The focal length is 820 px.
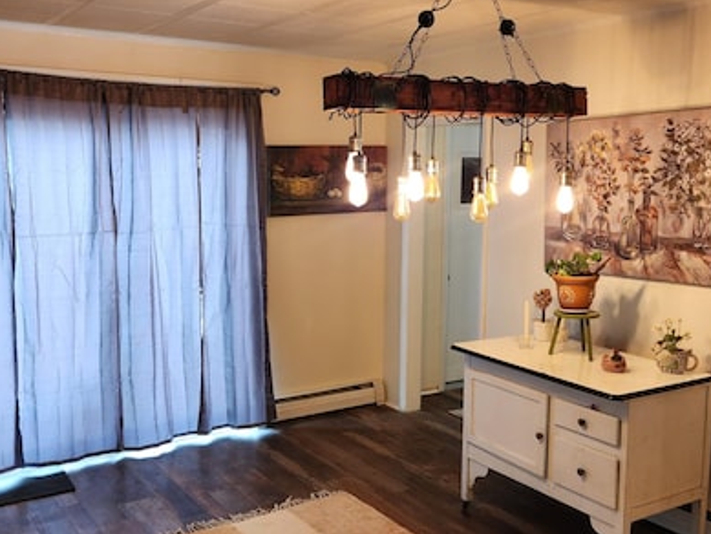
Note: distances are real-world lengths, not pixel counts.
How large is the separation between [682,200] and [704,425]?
93cm

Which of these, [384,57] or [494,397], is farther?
[384,57]

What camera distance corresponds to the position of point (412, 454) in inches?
179

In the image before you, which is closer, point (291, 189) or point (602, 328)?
point (602, 328)

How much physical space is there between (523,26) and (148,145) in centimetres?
200

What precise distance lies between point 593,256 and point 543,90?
35.5 inches

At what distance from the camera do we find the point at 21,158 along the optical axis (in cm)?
397

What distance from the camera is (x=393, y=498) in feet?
12.9

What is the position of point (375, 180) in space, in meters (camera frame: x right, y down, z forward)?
(0.13, -0.56, 5.28)

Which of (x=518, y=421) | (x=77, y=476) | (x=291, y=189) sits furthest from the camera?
(x=291, y=189)

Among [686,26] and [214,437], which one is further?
[214,437]

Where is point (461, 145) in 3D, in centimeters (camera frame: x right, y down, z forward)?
(72, -82, 554)

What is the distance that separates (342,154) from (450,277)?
4.10 ft

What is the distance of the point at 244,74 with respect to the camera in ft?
15.4

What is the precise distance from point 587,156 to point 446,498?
1.76m

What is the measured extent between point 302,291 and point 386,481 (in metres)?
1.41

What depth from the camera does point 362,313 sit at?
536 centimetres

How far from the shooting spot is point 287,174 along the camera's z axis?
4880 mm

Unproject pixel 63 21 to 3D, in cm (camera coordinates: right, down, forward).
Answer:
(-139, -117, 392)

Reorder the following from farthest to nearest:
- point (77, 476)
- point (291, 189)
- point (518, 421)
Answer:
point (291, 189) > point (77, 476) > point (518, 421)

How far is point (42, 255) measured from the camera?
4.08 m

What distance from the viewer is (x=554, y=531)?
11.7 feet

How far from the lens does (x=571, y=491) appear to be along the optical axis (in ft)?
10.6
